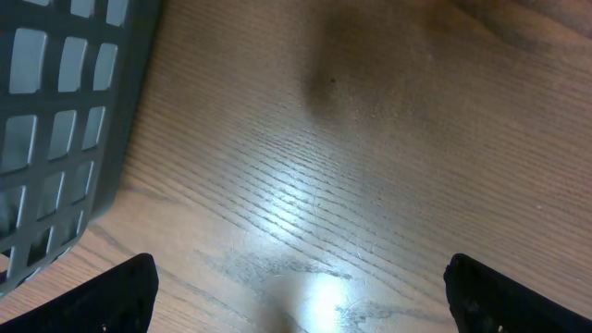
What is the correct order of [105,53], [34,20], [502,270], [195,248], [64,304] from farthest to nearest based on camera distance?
[195,248]
[502,270]
[105,53]
[34,20]
[64,304]

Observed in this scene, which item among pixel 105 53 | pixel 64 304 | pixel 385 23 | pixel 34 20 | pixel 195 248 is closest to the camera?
pixel 64 304

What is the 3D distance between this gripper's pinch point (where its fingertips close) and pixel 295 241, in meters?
0.132

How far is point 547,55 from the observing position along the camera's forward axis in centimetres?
17.2

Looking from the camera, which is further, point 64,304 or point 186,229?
point 186,229

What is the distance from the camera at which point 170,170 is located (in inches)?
8.99

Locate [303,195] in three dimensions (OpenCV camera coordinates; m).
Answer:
(0.004, 0.020, 0.216)

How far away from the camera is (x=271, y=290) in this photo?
0.239 m

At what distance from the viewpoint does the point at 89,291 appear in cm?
7.2

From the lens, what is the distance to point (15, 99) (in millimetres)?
116

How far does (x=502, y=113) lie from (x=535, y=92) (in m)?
0.020

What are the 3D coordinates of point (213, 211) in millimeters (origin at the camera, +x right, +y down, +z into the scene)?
(-65, 34, 231)

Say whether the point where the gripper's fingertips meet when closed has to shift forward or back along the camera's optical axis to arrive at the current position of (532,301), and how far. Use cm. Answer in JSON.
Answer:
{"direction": "back", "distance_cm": 3.1}

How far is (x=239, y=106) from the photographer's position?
0.209 metres

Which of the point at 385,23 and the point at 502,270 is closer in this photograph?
the point at 385,23

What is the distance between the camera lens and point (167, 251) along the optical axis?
24.6 cm

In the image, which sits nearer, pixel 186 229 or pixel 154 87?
pixel 154 87

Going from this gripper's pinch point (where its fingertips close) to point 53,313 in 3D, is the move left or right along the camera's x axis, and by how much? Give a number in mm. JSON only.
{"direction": "left", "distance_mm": 51}

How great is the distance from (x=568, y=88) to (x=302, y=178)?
16.9 centimetres

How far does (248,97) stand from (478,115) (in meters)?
0.149

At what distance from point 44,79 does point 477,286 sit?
6.86 inches

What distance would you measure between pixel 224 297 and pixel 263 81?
0.575 feet

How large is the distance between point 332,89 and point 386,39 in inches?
1.73

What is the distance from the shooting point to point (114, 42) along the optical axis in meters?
0.159

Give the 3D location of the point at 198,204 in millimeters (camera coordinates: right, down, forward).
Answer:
(-77, 29, 231)

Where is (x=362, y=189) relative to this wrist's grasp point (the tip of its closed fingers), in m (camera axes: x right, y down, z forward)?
(0.045, -0.019, 0.113)

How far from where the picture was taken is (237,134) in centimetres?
21.3
